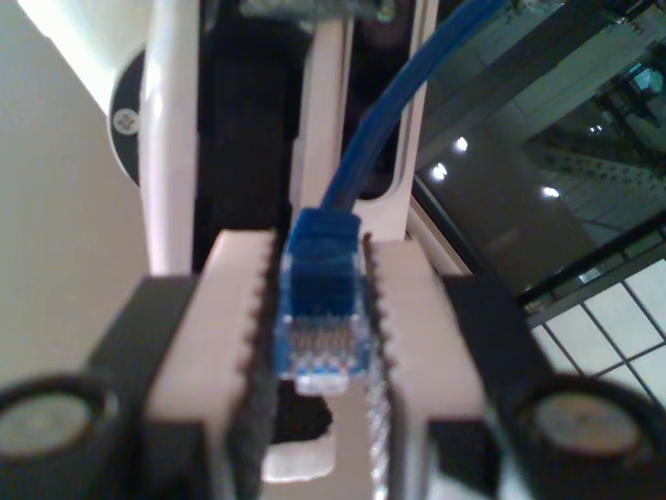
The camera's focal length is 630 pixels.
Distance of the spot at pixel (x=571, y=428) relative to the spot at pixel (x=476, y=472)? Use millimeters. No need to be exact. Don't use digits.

twelve millimetres

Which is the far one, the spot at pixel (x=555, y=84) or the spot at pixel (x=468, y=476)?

the spot at pixel (x=555, y=84)

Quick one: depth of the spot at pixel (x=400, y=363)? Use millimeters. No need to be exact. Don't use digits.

eighty-four millimetres

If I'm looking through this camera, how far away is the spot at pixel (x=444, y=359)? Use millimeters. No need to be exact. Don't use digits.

eighty-four millimetres

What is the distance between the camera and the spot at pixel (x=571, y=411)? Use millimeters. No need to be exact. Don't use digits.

seventy-two millimetres

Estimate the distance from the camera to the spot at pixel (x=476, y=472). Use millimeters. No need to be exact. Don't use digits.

sixty-eight millimetres

